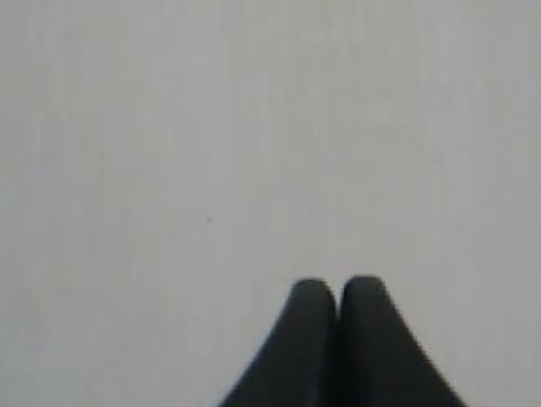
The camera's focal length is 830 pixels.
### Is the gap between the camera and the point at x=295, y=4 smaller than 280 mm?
Yes

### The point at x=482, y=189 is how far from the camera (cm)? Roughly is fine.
25

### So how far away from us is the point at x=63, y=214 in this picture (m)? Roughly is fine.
0.21

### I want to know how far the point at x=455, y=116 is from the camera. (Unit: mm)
239

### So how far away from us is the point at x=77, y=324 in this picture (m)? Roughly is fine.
0.21

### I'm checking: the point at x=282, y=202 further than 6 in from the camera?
Yes

